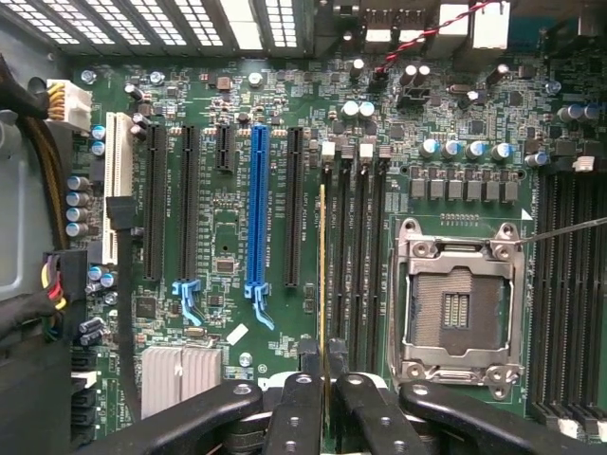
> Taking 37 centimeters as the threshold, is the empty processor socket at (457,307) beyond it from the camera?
No.
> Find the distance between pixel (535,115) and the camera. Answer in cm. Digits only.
21.4
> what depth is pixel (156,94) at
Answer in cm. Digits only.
22.3
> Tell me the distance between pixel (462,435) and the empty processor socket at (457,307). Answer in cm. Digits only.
13.7
